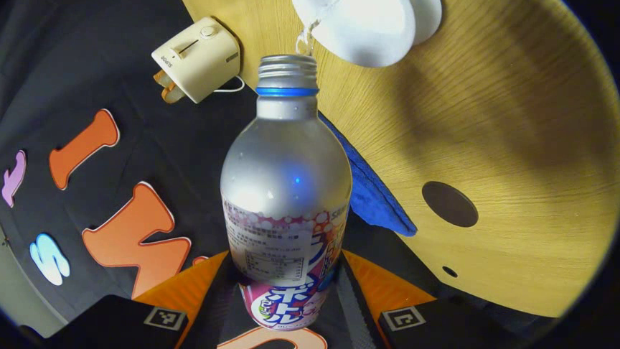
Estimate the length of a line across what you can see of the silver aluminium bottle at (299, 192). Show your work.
Physical size: about 5.4 cm
Edges: (221, 192), (350, 192)
Apparent size = 350 - 221 = 129 px
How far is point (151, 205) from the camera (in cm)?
45.7
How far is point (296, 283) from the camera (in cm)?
9.9
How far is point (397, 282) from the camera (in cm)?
9.1
